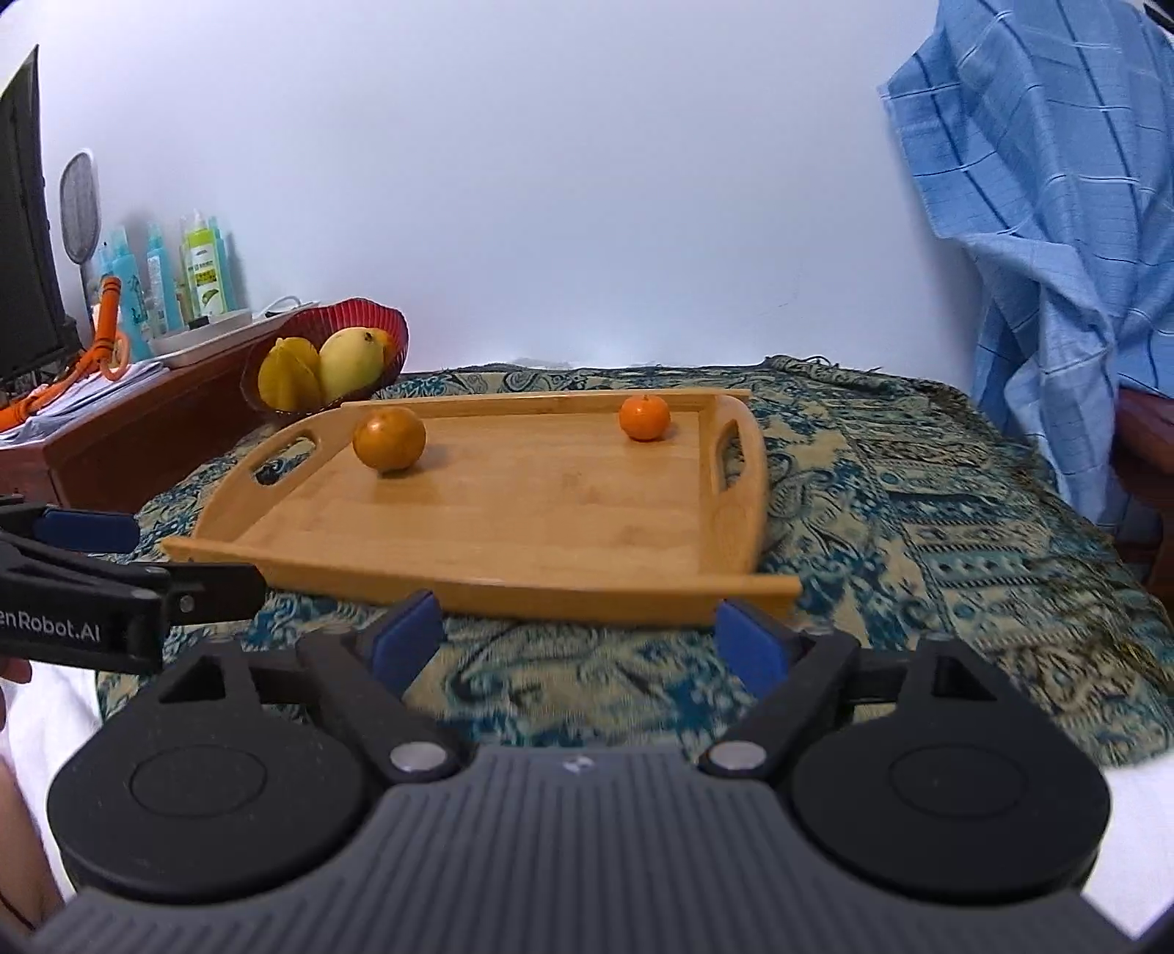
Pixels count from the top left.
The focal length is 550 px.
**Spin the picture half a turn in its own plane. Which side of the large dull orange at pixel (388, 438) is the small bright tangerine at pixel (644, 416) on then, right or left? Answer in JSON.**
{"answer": "left"}

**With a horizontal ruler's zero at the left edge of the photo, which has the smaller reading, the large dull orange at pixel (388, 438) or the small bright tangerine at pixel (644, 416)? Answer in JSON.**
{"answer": "the large dull orange"}

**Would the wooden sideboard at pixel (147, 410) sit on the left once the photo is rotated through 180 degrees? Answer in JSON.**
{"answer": "no"}

